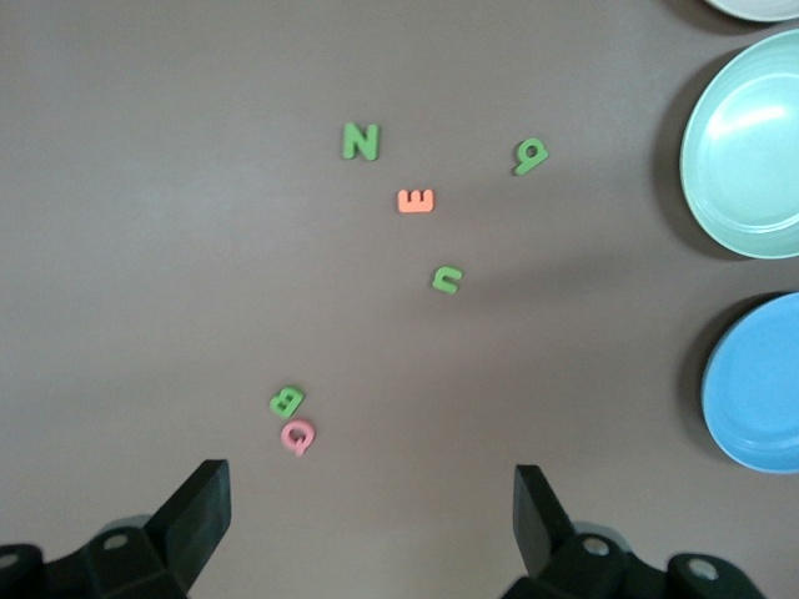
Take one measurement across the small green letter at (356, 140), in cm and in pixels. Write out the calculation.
Physical span: about 3.2 cm
Opposite edges: (344, 140), (379, 142)
Span in the image = sqrt((379 - 344)^2 + (142 - 140)^2) = 35 px
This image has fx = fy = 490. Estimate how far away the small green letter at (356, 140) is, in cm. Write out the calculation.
Distance = focal length * physical span / span in the image = 490 * 3.2 / 35 = 44.8 cm
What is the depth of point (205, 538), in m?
0.132
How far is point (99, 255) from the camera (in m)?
0.463
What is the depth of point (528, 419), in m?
0.515
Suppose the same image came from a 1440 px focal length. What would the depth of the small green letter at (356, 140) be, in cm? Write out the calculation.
Distance = focal length * physical span / span in the image = 1440 * 3.2 / 35 = 131.7 cm
